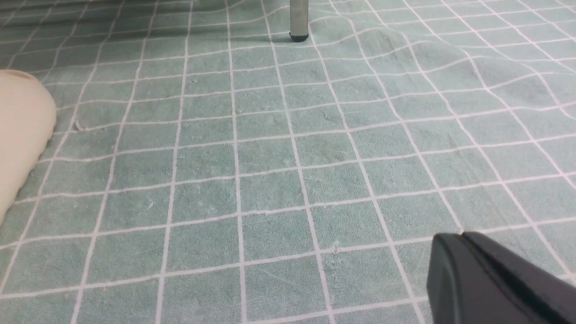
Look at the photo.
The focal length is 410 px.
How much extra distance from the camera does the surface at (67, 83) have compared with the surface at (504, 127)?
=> Roughly 6.0 cm.
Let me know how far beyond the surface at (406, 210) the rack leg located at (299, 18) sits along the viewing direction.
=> Roughly 18.3 cm.
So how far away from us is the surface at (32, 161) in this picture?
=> Roughly 32.3 cm.
